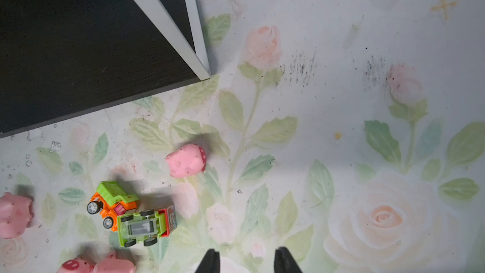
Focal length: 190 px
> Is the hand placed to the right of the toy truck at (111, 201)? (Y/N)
Y
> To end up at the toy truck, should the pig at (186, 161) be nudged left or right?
Left
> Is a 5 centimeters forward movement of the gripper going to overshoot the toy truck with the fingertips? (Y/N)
N
